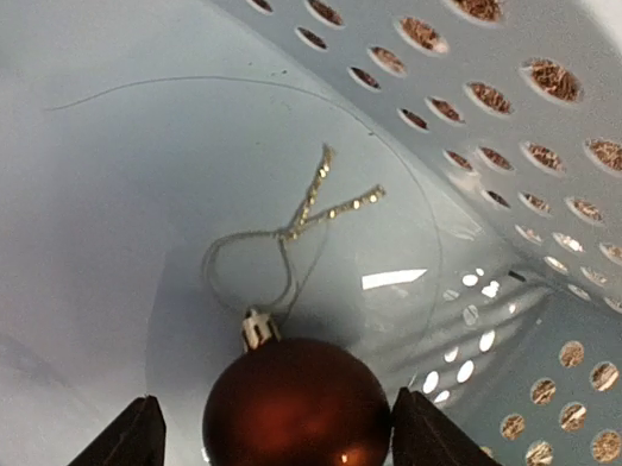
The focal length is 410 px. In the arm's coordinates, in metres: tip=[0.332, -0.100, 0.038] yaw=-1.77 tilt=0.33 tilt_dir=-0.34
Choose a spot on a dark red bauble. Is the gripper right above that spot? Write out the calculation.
Dark red bauble: pixel (297, 414)
Going straight down, the gripper lands at: (279, 417)
Offset right in the image ~ 0.004 m
Offset up in the image ~ 0.008 m
Image right, in the arm's axes = (cos(yaw), sin(yaw)) = (cos(-1.77), sin(-1.77)) = (-0.198, -0.980)
Image up, in the arm's axes = (-sin(yaw), cos(yaw)) = (0.980, -0.198)
Move = offset right * image right + offset up * image up = 0.004 * (-0.198, -0.980) + 0.008 * (0.980, -0.198) = (0.007, -0.006) m
Goal = tip + move = (0.332, -0.100) + (0.007, -0.006) = (0.339, -0.106) m
Distance to move = sqrt(0.007**2 + (-0.006)**2) = 0.009 m
Lined up (within 0.02 m)? 0.009 < 0.02, so yes
